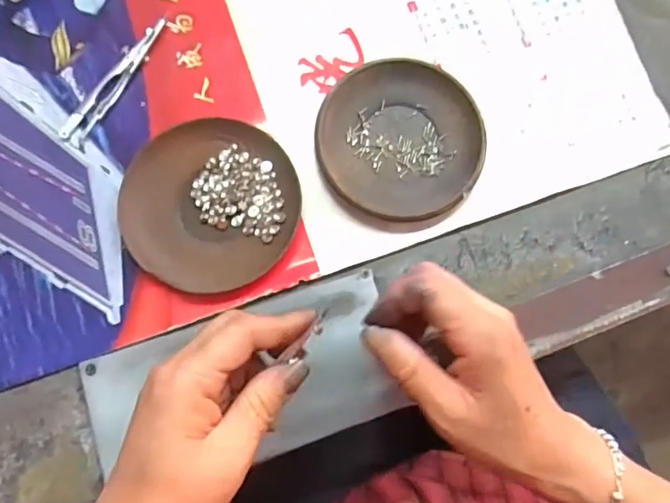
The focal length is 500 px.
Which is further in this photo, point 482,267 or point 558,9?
point 558,9

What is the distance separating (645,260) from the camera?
34.9 centimetres

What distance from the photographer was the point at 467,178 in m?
0.340

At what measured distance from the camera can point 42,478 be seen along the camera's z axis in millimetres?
320

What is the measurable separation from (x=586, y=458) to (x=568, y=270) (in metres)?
0.135

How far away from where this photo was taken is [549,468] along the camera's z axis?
0.244 metres

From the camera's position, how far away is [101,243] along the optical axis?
0.343 meters

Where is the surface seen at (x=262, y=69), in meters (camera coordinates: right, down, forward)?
(-0.052, -0.132, 0.366)

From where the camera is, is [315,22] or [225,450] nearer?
[225,450]

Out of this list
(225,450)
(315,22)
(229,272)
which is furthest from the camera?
(315,22)

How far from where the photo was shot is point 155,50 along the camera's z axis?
365 mm

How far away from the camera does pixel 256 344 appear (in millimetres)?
246

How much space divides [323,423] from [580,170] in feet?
0.821

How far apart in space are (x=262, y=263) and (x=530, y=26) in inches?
10.53

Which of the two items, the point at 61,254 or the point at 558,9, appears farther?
the point at 558,9

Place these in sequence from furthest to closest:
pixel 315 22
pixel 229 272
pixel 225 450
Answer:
pixel 315 22
pixel 229 272
pixel 225 450

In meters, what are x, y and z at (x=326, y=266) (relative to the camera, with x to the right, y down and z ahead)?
(-0.006, 0.010, 0.340)

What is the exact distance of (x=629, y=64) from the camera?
370 millimetres

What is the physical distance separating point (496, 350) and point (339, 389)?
121mm

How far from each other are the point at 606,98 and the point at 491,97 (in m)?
0.086

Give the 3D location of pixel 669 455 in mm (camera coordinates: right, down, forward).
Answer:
(657, 400, 968)

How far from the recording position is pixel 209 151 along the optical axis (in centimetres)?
34.8

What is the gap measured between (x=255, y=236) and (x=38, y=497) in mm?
210
